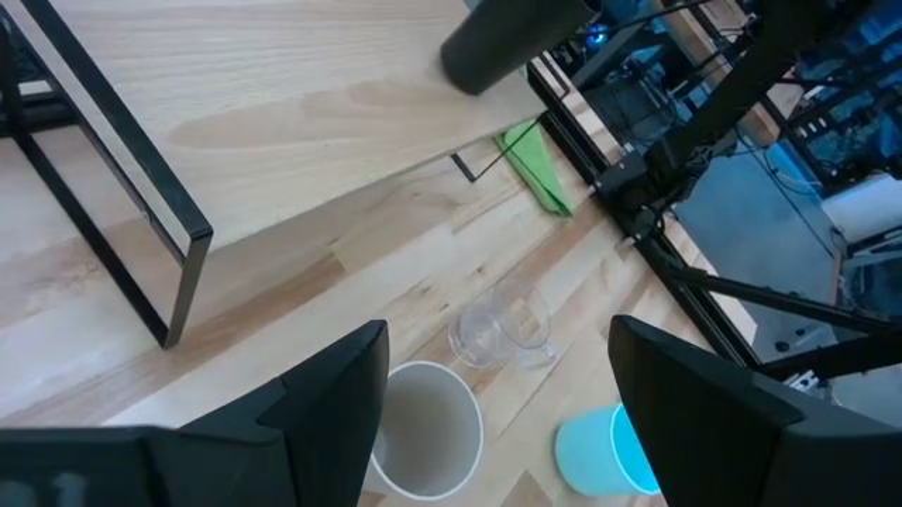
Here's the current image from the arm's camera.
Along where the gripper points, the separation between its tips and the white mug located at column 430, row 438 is 0.19 meters.
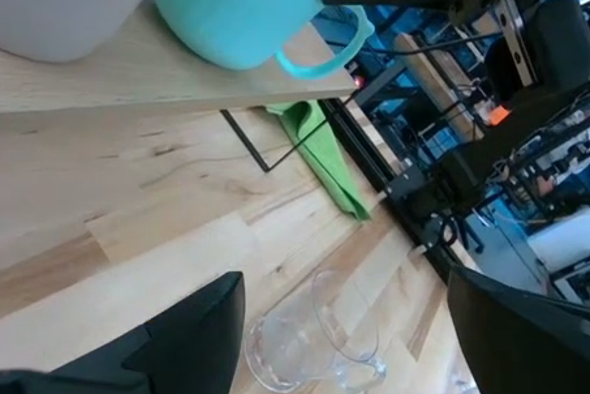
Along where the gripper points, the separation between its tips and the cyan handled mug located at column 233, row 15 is 0.14 meters.
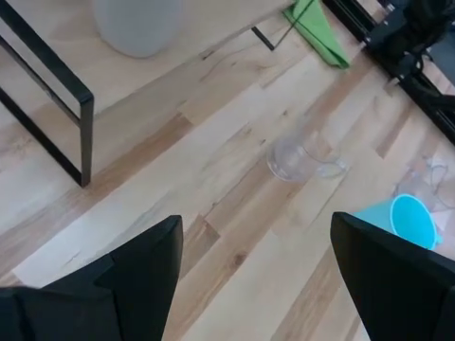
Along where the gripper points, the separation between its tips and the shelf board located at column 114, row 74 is 0.16 meters.
